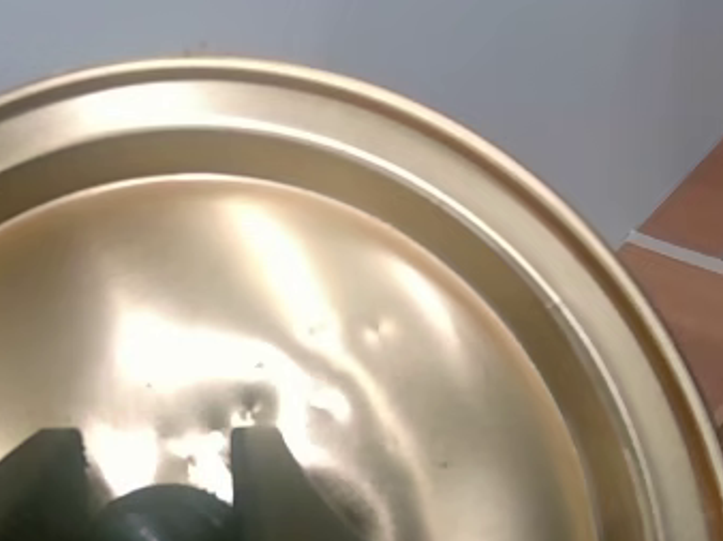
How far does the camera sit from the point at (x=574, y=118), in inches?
23.9 inches
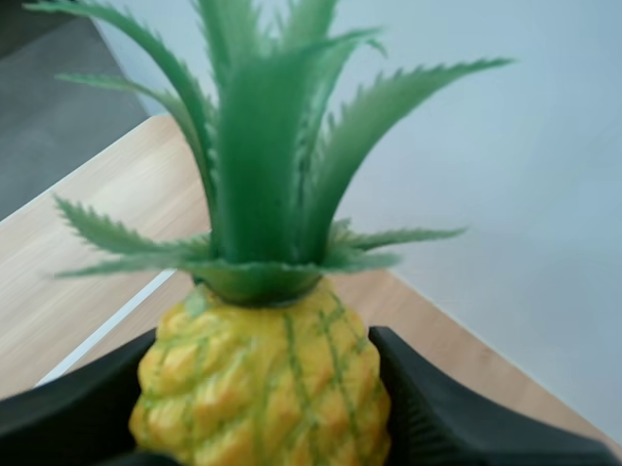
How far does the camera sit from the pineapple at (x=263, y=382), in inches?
3.1 inches
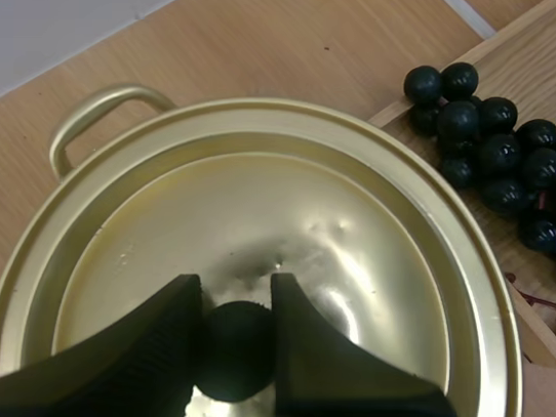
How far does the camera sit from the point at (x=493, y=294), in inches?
5.7 inches
